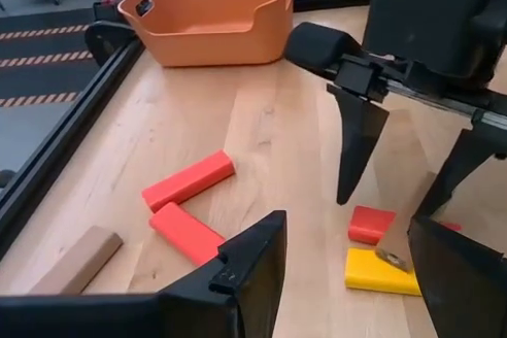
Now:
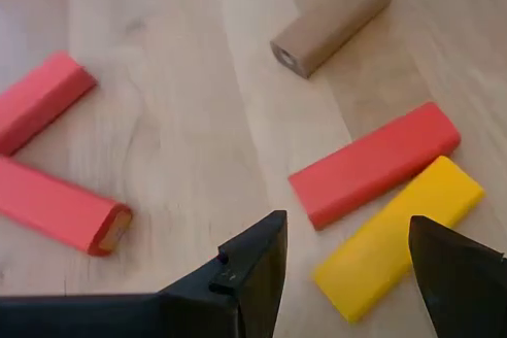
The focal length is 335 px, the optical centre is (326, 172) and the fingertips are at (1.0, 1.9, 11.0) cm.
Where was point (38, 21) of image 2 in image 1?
[209, 130]
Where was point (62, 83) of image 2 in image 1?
[218, 169]
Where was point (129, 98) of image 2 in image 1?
[252, 185]
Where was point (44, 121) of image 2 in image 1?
[201, 188]
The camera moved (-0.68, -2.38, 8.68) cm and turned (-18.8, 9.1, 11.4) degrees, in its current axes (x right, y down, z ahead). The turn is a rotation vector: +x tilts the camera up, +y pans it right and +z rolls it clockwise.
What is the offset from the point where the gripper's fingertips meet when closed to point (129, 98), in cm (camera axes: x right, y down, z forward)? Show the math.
Same point in image 1: (252, 185)
Lens distortion: small
Without the rotation = (252, 185) rotated by (18.8, -9.1, -11.4) degrees = (183, 92)
Disparity in x = 183 - 129 = 54 px
Pixels from centre = 183 - 326 = -143 px
Depth = (focal length * move right - pixels from centre * move ahead) / disparity = (335 * (-0.68) - (-143) * 8.68) / 54 = (-227.8 - (-1241.24)) / 54 = 1013.44 / 54 = 18.8 cm
Right of the camera = (x - centre x) * depth / focal length = (129 - 326) * 18.8 / 335 = -11.1 cm
Down from the camera = (y - centre y) * depth / focal length = (98 - 172) * 18.8 / 335 = -4.2 cm
From the fingertips = (right, down, depth) - fingertips = (-11.1, -4.2, 18.8) - (1.0, 1.9, 11.0) = (-12.1, -6.1, 7.8) cm
Between the fingers? no
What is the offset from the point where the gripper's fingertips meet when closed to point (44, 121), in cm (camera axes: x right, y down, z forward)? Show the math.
Same point in image 1: (201, 188)
Lens distortion: small
Without the rotation = (201, 188) rotated by (18.8, -9.1, -11.4) degrees = (126, 106)
Disparity in x = 126 - 44 = 82 px
Pixels from centre = 126 - 326 = -200 px
Depth = (focal length * move right - pixels from centre * move ahead) / disparity = (335 * (-0.68) - (-200) * 8.68) / 82 = (-227.8 - (-1736)) / 82 = 1508.2 / 82 = 18.4 cm
Right of the camera: about -15.7 cm
Down from the camera: about -2.9 cm
From the fingertips = (right, down, depth) - fingertips = (-15.7, -2.9, 18.4) - (1.0, 1.9, 11.0) = (-16.7, -4.8, 7.4) cm
Between the fingers? no
